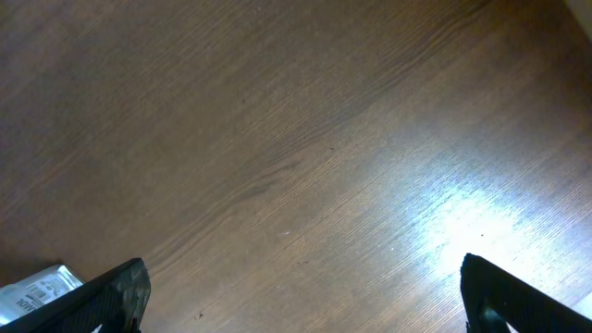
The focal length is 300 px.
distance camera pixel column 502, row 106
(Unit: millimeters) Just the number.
371
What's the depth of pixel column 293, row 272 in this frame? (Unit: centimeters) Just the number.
38.2
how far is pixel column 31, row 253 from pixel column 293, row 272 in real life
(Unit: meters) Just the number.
0.327
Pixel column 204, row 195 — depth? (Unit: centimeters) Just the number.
37.0
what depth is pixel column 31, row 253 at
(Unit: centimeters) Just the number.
36.9
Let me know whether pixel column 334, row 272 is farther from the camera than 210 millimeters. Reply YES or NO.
YES
